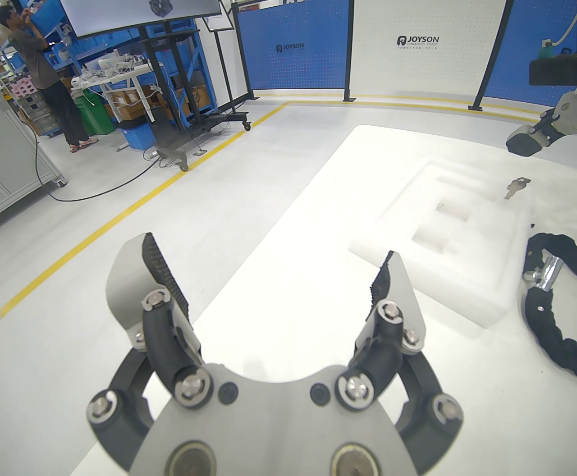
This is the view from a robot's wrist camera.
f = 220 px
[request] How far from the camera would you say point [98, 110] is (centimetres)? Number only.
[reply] 289.9
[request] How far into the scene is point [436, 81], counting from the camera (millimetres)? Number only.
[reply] 2221
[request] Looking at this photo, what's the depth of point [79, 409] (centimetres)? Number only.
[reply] 75.2
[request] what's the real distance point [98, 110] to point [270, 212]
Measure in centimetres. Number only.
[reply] 337.7
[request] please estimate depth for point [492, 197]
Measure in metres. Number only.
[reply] 0.352
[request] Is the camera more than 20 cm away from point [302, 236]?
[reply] Yes.
